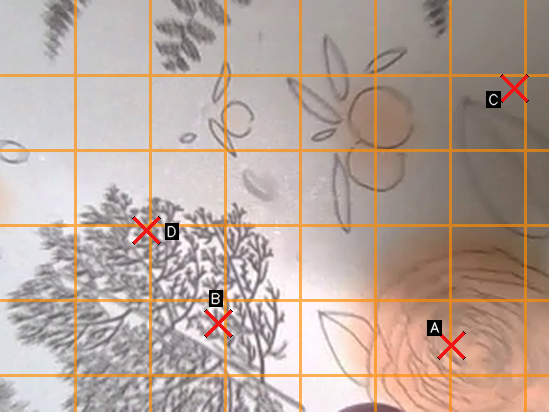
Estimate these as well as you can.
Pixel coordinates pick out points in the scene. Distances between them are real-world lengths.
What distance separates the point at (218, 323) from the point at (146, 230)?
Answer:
22 millimeters
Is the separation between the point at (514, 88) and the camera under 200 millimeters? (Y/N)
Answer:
Y
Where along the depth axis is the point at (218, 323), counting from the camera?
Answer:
139 millimeters
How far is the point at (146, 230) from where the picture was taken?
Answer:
137 millimeters
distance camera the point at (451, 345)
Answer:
125 millimeters
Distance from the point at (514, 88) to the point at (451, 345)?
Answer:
46 millimeters
